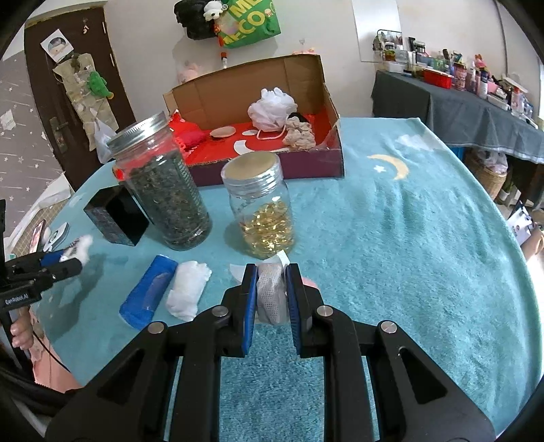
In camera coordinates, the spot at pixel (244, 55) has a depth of 1006 mm.
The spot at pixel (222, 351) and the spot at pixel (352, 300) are 100 mm apart.
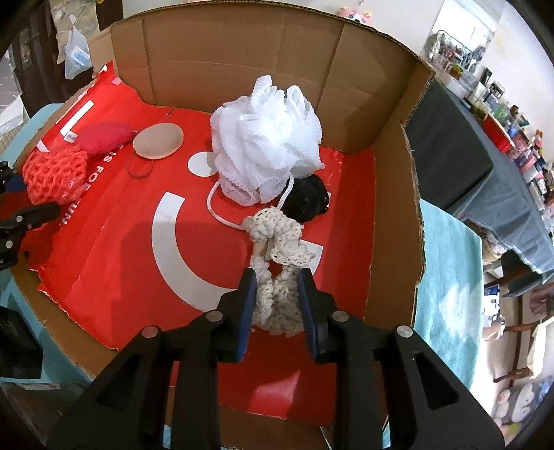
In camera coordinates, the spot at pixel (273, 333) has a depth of 114 mm.
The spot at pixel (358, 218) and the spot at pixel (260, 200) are 82 mm apart.
